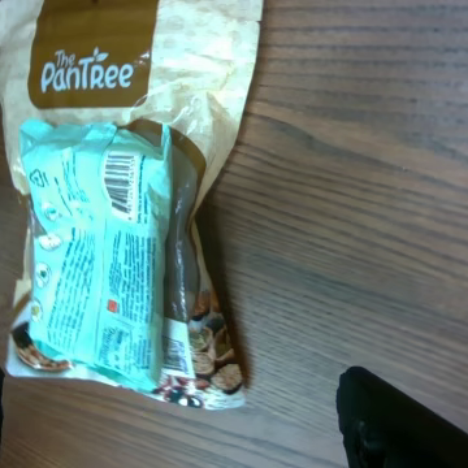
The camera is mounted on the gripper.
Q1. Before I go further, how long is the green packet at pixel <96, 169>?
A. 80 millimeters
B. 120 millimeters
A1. B

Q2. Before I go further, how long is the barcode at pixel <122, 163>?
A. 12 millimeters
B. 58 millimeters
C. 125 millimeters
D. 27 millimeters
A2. D

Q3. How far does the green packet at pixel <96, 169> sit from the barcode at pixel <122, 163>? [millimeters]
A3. 13 millimeters.

